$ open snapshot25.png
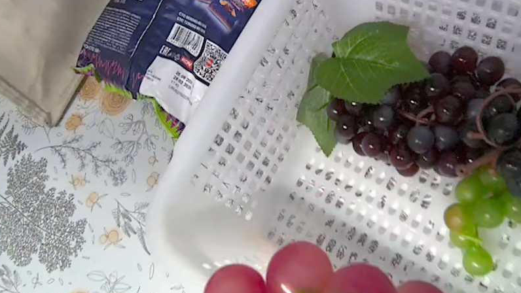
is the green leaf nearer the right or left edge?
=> Right.
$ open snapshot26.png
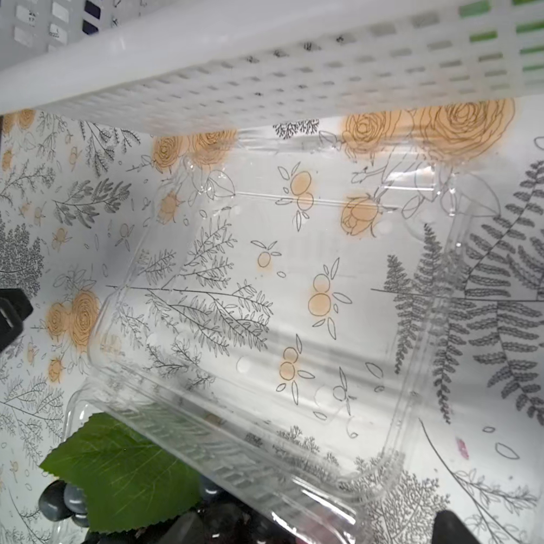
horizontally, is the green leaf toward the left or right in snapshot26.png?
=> Left.
